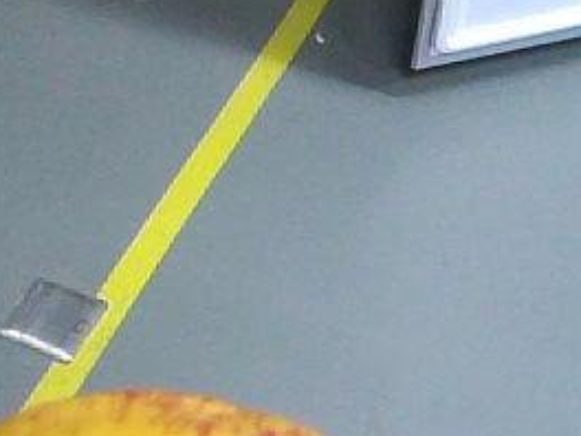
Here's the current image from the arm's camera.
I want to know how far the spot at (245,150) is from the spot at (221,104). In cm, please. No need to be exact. It's about 11 cm.
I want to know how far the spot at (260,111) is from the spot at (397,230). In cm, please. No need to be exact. It's about 32 cm.
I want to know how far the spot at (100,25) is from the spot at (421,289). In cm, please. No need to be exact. It's about 76 cm.
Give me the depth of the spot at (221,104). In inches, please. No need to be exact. It's about 69 in away.
